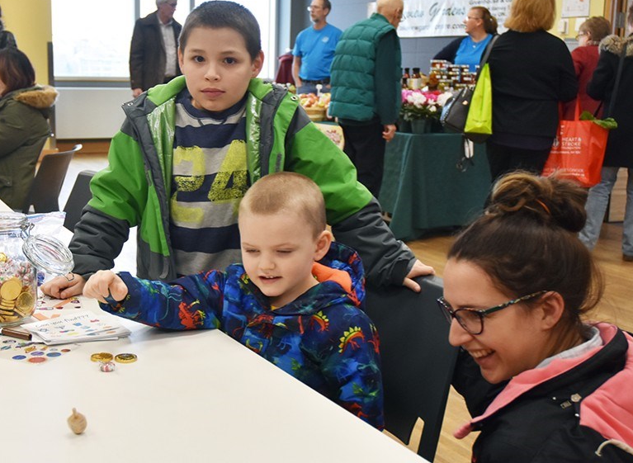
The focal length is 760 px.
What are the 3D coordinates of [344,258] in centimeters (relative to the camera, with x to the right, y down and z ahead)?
(6, 6, 160)

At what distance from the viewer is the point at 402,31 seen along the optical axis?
9.57m

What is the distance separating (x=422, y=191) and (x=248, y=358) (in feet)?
13.2

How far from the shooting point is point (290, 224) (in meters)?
1.43

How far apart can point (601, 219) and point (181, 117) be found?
12.6 ft

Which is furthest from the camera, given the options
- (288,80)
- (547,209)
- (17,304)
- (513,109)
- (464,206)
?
(288,80)

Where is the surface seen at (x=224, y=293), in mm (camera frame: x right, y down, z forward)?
(-181, 121, 1479)

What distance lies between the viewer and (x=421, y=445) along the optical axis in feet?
4.59

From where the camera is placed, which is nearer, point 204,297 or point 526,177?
point 526,177

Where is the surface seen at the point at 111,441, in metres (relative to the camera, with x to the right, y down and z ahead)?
(-0.26, 0.26, 0.95)

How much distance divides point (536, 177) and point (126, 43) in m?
9.72

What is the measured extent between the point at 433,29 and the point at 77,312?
8.22 meters

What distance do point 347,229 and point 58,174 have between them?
8.61 ft

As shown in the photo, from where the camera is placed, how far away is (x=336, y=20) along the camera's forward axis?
418 inches

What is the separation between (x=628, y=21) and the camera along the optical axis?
483cm

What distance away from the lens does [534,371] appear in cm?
108

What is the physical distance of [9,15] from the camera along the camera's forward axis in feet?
28.0

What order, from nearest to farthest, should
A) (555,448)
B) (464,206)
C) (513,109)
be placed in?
(555,448)
(513,109)
(464,206)

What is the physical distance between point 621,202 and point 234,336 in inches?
221

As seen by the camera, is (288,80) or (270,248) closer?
(270,248)

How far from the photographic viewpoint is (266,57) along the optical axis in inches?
451

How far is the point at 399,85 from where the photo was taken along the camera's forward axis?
4.85 metres

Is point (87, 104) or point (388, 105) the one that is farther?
point (87, 104)
